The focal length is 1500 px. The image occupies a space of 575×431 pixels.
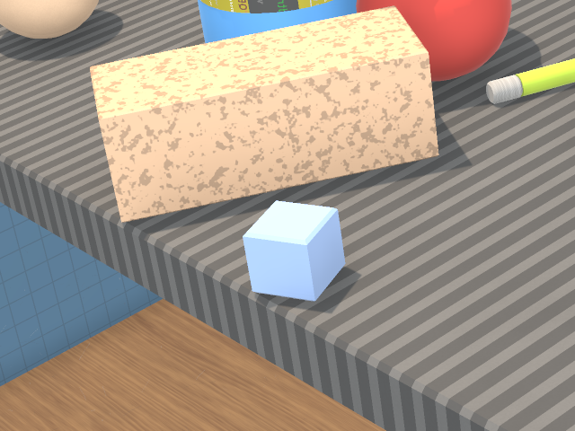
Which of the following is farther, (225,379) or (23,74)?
(225,379)

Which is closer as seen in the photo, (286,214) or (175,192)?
(286,214)

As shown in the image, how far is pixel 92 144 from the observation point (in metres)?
0.683

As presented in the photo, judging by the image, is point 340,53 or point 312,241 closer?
point 312,241

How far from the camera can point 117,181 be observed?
1.980 feet

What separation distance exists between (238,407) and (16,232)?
32.5cm

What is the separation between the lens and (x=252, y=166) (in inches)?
24.07

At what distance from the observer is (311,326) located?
529mm

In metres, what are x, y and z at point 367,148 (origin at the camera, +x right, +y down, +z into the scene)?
(0.033, -0.028, 0.617)

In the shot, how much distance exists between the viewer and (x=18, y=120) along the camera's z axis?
0.717m

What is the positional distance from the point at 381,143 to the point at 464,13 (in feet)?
0.253

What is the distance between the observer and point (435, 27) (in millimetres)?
650

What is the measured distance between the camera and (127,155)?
59.9 centimetres

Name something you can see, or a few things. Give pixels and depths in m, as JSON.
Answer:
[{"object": "block", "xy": [294, 250], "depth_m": 0.532}]

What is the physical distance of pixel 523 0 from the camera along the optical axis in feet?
2.493

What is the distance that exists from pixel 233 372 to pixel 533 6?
1.029 meters

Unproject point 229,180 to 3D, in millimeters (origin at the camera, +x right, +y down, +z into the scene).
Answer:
(-24, -14, 613)

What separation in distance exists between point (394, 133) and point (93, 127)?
0.517ft
